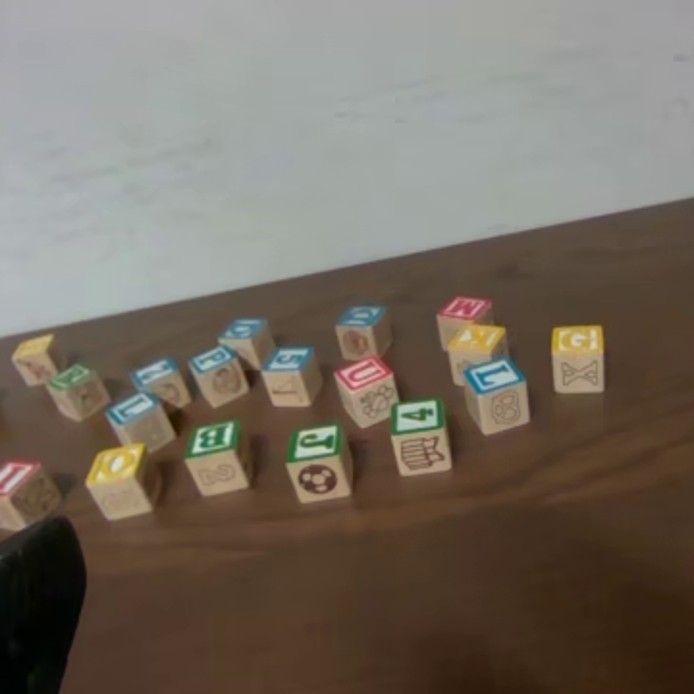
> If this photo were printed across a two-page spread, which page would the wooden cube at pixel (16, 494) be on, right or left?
Left.
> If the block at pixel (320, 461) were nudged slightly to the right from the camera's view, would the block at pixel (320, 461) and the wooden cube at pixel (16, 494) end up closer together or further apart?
Further apart.
